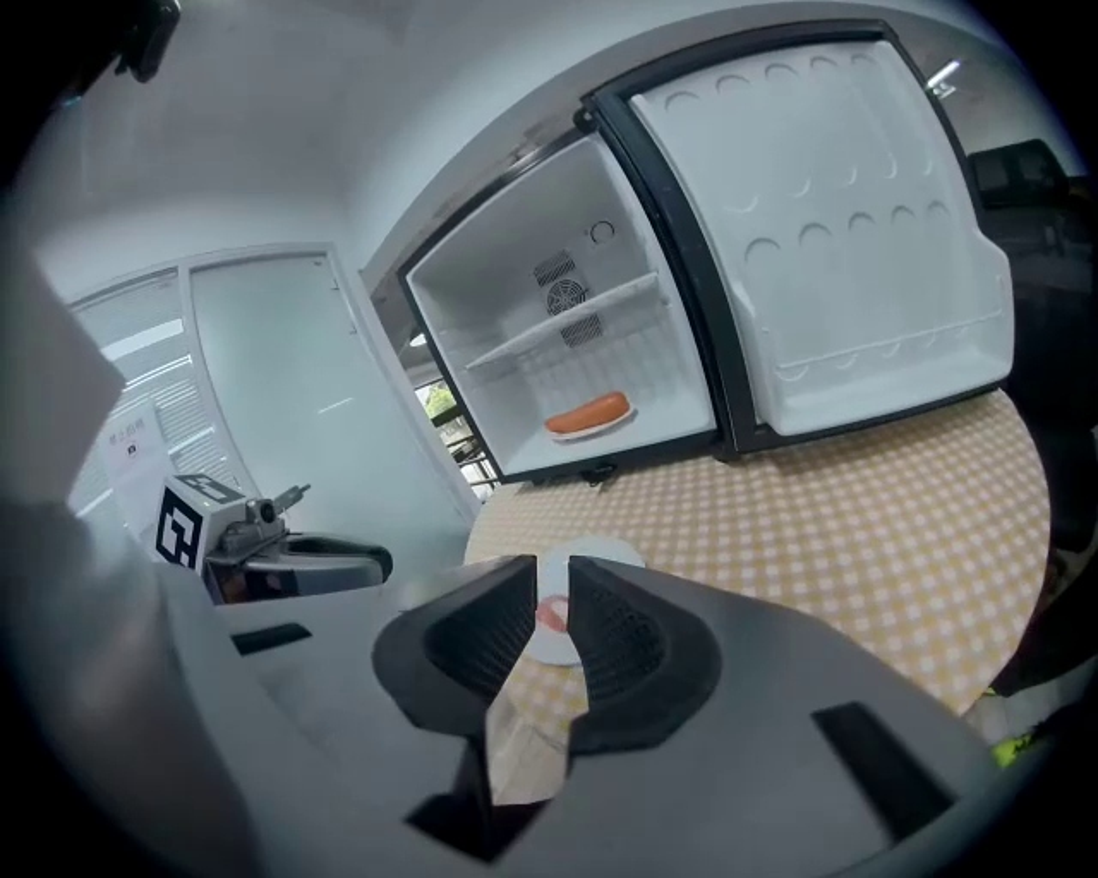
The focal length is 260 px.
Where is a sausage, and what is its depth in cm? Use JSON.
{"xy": [604, 410], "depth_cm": 45.1}
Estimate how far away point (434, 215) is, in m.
1.27
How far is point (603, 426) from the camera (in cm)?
44.2
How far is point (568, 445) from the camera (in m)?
0.47
